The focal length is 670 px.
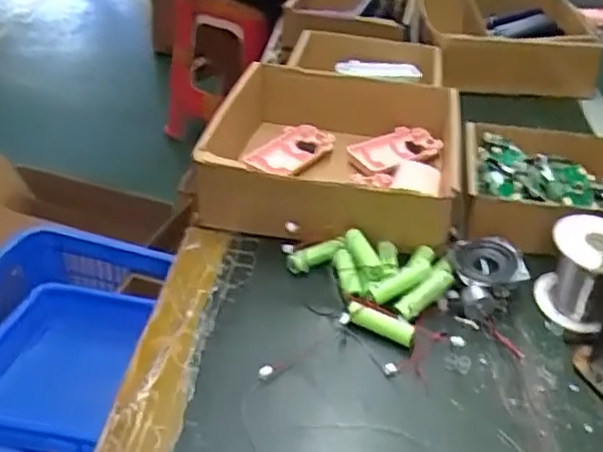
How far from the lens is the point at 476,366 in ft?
1.470

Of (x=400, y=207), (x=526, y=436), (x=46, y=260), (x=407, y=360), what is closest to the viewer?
(x=526, y=436)

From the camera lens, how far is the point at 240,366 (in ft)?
1.483

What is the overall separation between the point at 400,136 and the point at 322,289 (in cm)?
23.2

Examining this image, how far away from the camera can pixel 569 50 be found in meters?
0.763

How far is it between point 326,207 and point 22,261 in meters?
0.838

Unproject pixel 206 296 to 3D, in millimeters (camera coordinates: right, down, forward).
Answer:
(-66, 50, 498)

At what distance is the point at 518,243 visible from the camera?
1.755 ft

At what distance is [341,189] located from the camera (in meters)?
0.509

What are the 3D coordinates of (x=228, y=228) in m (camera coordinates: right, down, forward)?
(-0.058, 0.002, 0.563)

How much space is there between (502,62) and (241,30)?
1.063 meters

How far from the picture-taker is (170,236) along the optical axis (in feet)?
4.298

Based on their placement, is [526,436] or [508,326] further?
[508,326]

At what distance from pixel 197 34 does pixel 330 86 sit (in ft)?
4.373

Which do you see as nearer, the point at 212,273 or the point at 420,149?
the point at 212,273

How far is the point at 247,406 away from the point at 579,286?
0.245 metres

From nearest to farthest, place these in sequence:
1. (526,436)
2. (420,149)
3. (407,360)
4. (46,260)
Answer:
(526,436) < (407,360) < (420,149) < (46,260)

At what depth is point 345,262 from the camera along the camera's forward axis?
19.74 inches

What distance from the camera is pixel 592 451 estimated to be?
39.7 cm

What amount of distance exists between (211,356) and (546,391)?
22.3 centimetres

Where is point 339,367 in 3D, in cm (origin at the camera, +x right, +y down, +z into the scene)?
(2.6, 9.4, 45.2)

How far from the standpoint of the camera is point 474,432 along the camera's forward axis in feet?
1.321

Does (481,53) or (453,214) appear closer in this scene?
(453,214)
